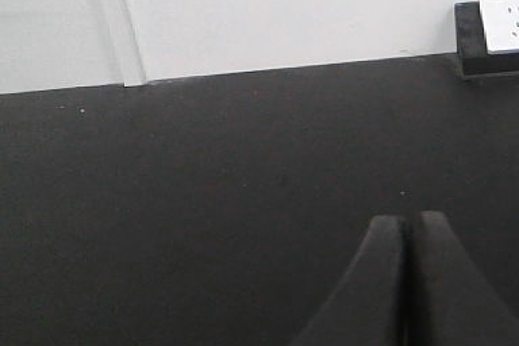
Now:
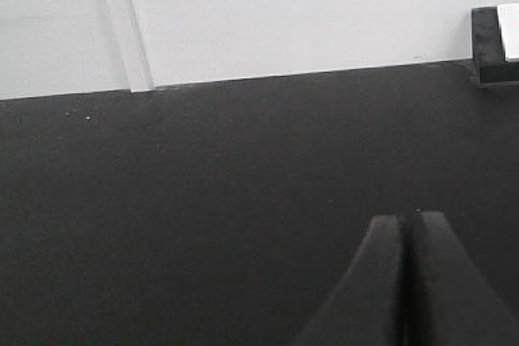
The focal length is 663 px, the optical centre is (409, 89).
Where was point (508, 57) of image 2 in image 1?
[490, 50]
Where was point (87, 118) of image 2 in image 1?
[81, 111]
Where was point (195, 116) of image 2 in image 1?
[187, 109]
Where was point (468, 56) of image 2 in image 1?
[452, 49]
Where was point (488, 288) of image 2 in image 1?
on the gripper
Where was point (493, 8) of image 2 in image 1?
[476, 3]
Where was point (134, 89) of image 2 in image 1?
[127, 84]
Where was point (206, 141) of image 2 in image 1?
[198, 133]
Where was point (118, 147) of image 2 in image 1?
[113, 140]
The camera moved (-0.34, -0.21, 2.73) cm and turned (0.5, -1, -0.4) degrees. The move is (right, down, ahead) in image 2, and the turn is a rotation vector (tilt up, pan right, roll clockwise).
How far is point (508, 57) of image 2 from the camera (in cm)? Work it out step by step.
In image 1: (490, 50)
Lens distortion: small
Without the rotation = (490, 50) rotated by (-0.5, 1, 0.4) degrees = (502, 56)
Shift in x = 502 − 508 = -6 px, too small to triangulate
Depth ≈ 77.2 cm
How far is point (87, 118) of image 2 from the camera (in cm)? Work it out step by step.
In image 1: (81, 111)
Lens distortion: small
Without the rotation = (81, 111) rotated by (-0.5, 1, 0.4) degrees = (95, 114)
Shift in x = 95 − 87 = 8 px, too small to triangulate
Depth ≈ 78.1 cm
